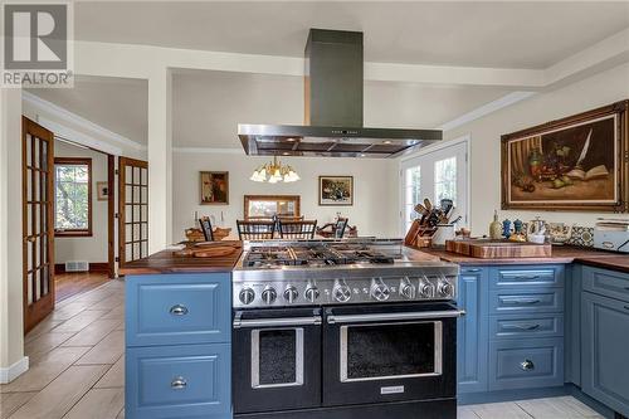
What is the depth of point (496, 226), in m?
2.588
